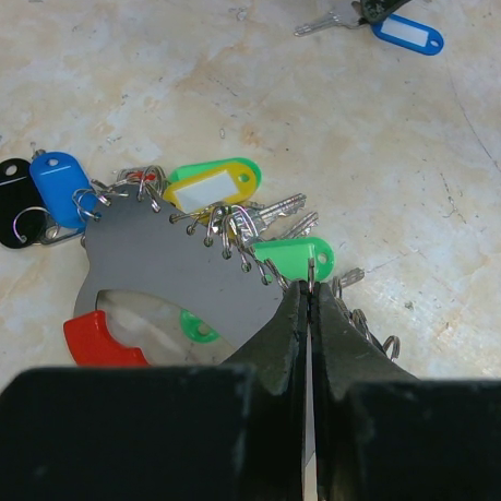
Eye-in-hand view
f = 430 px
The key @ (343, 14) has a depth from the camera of 27.4 cm.
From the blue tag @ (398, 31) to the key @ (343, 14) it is 3.7 cm.
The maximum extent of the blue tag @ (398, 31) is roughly 4.4 cm.
